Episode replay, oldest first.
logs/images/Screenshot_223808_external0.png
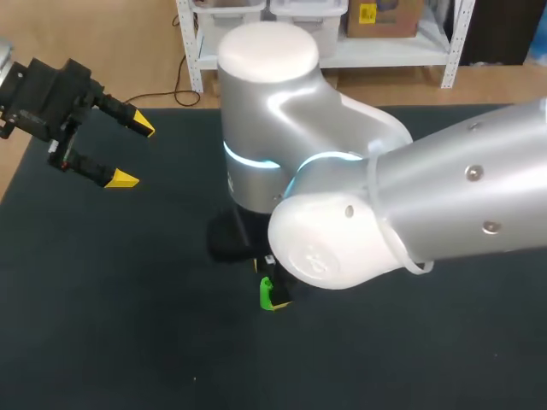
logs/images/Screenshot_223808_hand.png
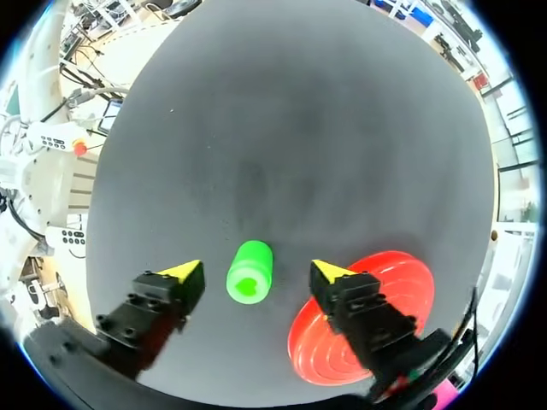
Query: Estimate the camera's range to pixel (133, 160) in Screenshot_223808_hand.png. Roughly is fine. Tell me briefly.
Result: 6 inches from the camera.
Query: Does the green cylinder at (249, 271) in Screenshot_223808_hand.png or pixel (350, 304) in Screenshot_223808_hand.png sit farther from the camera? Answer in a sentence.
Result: The green cylinder at (249, 271) in Screenshot_223808_hand.png is more distant.
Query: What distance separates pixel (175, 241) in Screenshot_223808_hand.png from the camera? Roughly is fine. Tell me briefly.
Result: Roughly 5 inches.
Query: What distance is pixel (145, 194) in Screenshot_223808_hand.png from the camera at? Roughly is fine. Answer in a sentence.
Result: It's 6 inches away.
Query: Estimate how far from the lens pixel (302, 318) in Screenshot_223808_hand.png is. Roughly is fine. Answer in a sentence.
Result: It's roughly 5 inches from the lens.
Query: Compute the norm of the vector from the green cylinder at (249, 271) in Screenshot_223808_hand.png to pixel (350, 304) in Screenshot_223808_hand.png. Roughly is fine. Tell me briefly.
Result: Estimated: 2 inches.
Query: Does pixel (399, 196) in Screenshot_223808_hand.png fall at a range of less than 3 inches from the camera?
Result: no
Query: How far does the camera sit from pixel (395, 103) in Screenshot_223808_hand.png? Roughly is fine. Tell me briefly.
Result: 5 inches, roughly.
